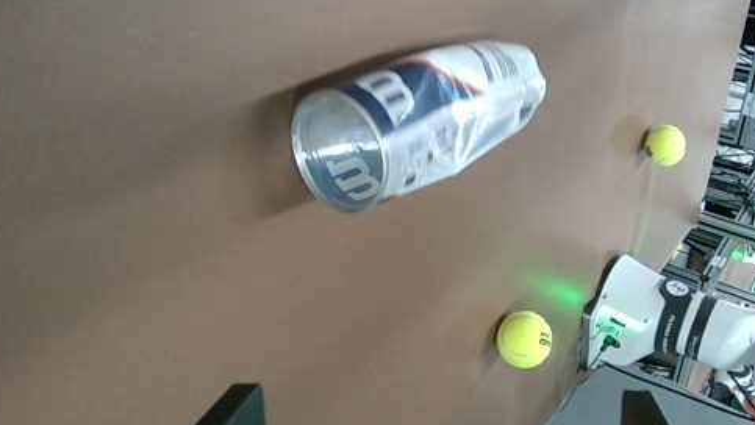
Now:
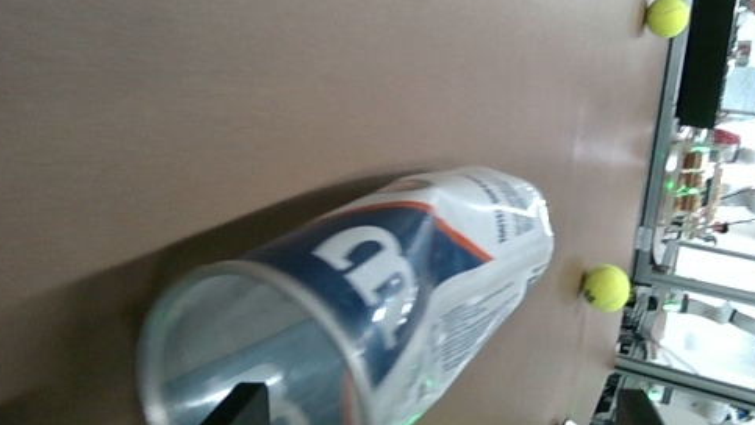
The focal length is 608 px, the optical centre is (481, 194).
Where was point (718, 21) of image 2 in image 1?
out of view
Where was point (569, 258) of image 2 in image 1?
[626, 117]
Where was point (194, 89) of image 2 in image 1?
[310, 16]
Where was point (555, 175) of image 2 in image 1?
[600, 47]
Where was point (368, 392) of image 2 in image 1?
[394, 165]
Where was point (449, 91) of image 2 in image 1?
out of view
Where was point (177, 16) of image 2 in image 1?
out of view
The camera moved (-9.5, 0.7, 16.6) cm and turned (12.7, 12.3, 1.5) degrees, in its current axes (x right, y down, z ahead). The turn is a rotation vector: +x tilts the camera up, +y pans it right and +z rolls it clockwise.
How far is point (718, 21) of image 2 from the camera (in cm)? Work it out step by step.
Match in image 1: out of view, so can't triangulate
Depth by eye ~ 187.1 cm
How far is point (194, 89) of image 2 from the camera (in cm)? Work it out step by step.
Match in image 1: (310, 16)
Lens distortion: small
With the camera's turn undone = (310, 16) rotated by (-12.7, -12.3, -1.5) degrees = (164, 153)
Shift in y = 153 - 89 = 64 px
Pixels from centre = 153 - 194 = -41 px
Depth = (focal length * move down - pixels from centre * move ahead) / shift = (608 * 0.7 - (-41) * 16.6) / 64 = (425.6 - (-680.6)) / 64 = 1106.2 / 64 = 17.3 cm
